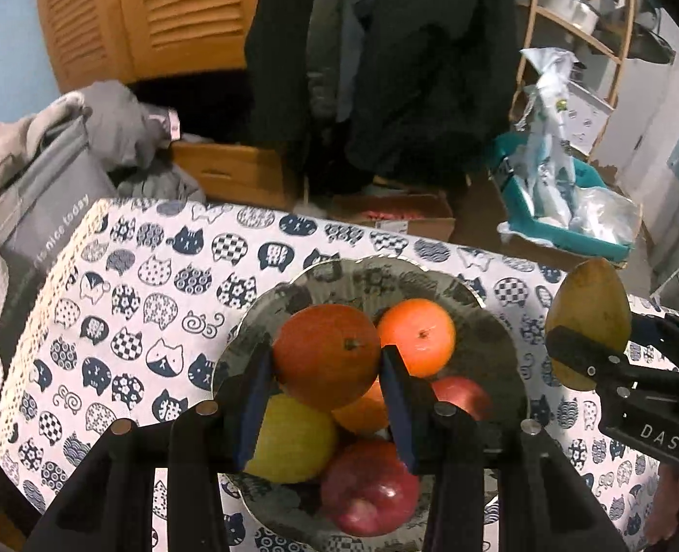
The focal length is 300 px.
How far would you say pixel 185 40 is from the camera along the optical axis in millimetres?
413

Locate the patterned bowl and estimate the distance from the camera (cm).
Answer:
[496,330], 22.7 cm

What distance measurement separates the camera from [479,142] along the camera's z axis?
480 millimetres

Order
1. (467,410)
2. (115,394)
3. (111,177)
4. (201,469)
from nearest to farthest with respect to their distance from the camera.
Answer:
(201,469) < (467,410) < (115,394) < (111,177)

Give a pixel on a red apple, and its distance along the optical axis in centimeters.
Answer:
[370,491], 15.1 centimeters

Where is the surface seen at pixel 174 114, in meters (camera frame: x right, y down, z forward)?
(-0.449, -0.447, 0.643)

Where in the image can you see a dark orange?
(326,355)

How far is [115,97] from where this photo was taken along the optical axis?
0.419m

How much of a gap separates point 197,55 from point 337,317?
0.652 meters

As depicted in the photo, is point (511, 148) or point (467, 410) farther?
point (511, 148)

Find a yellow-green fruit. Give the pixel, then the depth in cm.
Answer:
[294, 442], 16.9 cm

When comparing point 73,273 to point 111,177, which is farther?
point 111,177

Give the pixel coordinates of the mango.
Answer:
(589, 311)

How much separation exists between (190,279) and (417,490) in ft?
0.921

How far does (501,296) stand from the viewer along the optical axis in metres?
0.289

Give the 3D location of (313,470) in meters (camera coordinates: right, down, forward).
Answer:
(-0.016, 0.129, 0.169)

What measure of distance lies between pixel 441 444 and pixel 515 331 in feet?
0.811

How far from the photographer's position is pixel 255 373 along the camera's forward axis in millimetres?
92

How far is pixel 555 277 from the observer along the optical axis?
30.1 cm

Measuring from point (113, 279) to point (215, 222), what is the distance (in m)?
0.140

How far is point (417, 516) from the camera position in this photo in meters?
0.183

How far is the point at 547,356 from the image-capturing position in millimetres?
243
